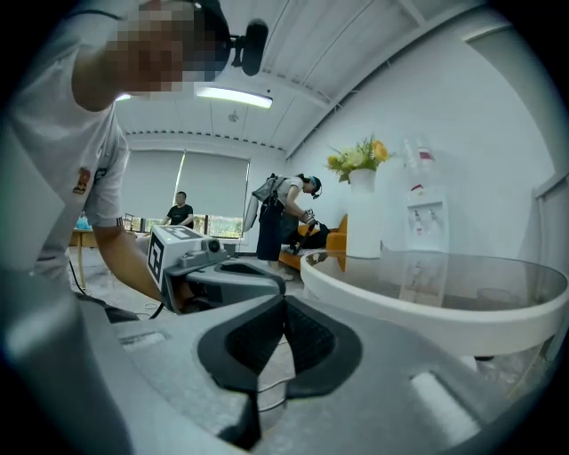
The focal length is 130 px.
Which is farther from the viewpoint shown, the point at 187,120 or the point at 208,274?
the point at 187,120

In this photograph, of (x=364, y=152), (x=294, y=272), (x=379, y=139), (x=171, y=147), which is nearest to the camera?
(x=364, y=152)

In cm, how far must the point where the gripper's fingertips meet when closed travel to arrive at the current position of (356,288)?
7.4

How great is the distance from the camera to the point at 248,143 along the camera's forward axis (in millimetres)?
3170

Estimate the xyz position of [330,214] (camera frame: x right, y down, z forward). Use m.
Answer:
(0.659, -0.196, 2.011)

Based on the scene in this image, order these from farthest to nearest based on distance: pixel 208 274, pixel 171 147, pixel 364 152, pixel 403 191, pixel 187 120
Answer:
pixel 171 147 → pixel 187 120 → pixel 403 191 → pixel 364 152 → pixel 208 274

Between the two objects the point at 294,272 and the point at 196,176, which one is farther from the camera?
the point at 196,176

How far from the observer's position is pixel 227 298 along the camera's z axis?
0.128 metres

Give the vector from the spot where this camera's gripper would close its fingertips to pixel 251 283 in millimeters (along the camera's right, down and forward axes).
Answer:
(-29, 4, 21)

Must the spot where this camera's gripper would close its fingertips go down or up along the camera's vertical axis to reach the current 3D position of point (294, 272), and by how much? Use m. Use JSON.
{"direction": "down", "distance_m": 0.593}

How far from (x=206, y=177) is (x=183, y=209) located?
1.279 metres

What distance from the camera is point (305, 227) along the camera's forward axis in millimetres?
2427

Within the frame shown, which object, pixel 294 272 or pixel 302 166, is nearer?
pixel 294 272

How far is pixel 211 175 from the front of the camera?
296.7cm

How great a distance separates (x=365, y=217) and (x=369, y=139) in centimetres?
171.9

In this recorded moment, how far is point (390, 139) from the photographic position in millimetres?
1100

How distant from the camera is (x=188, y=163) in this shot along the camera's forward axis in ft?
8.990

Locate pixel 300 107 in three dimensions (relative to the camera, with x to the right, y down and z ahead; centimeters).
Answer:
(24.4, -230.3, 208.7)

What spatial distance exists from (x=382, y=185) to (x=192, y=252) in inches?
64.86

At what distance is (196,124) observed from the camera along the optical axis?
2.308 metres

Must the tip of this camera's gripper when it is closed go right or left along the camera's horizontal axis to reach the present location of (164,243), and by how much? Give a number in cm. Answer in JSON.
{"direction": "left", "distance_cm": 14.5}

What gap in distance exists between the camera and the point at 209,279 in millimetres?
130

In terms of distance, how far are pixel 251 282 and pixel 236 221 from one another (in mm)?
3345

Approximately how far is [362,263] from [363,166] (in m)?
0.257

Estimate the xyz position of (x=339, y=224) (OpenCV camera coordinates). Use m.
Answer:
(0.731, -0.042, 1.830)

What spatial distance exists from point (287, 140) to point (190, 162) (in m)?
2.525

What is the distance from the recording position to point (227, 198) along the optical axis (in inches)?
123.34
